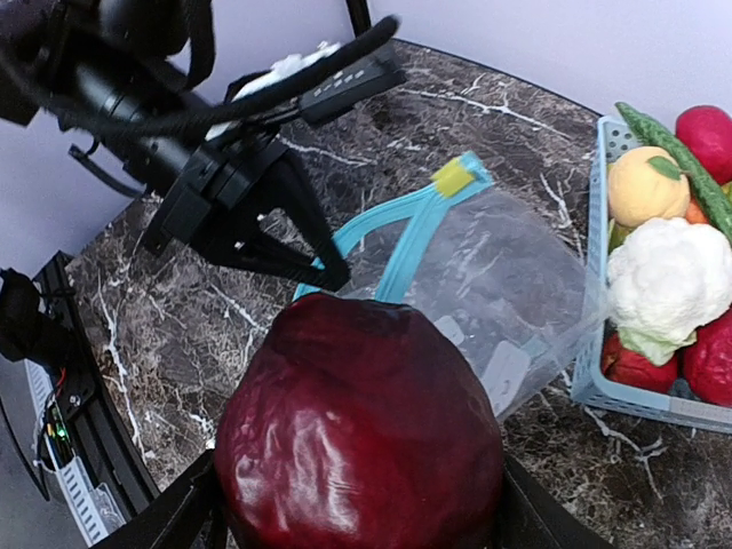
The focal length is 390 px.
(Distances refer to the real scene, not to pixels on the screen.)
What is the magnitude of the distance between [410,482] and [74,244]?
0.688 meters

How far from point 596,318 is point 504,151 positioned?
272 millimetres

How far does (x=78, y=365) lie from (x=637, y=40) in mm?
818

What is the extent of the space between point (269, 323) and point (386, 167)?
0.760 ft

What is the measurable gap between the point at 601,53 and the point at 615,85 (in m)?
0.050

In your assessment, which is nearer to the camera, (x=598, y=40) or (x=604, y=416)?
(x=604, y=416)

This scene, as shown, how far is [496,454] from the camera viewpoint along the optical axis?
0.078 meters

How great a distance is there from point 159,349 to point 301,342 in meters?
0.378

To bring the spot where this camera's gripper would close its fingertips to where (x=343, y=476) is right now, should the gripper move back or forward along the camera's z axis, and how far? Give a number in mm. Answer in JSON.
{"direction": "back", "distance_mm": 31}

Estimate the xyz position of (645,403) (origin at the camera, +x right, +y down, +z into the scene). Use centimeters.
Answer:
(19.1, 8.4, 19.9)

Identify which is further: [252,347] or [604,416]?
[252,347]

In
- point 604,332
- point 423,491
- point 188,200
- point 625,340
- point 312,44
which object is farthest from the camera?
point 312,44

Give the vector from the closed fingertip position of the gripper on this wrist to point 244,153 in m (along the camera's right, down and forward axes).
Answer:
(-0.050, -0.107, 0.073)

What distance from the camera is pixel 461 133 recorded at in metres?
0.472

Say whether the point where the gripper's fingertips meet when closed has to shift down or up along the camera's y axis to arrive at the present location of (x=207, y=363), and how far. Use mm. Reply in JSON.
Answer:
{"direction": "down", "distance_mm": 38}

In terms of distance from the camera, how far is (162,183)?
0.178m

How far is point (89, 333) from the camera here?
43.0 centimetres

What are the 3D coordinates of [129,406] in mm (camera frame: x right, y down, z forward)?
(-247, 144, 365)

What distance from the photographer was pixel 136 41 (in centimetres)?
14.1

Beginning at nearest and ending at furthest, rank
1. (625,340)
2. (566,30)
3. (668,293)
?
(668,293) → (625,340) → (566,30)

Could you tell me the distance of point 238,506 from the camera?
0.067 metres

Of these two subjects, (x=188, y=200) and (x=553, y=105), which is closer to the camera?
(x=188, y=200)

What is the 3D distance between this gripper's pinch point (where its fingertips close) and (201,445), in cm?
29.8

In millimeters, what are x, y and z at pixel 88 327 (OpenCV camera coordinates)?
(-354, 69, 435)

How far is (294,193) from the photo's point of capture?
0.186 metres

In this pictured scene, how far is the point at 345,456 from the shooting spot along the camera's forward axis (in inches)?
2.52

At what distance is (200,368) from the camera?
373mm
